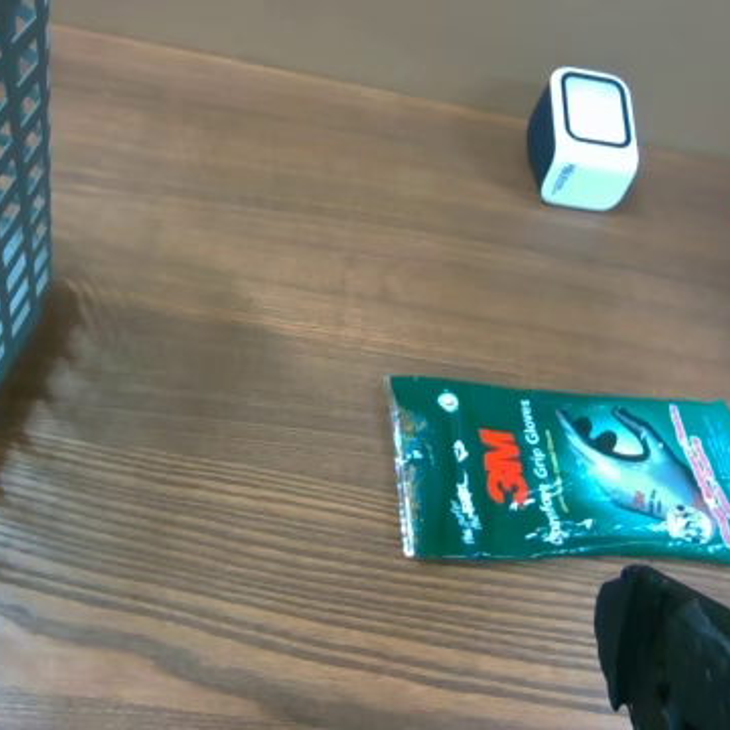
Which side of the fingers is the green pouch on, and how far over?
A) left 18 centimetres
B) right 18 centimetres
B)
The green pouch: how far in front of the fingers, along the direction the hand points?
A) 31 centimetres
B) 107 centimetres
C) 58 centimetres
A)
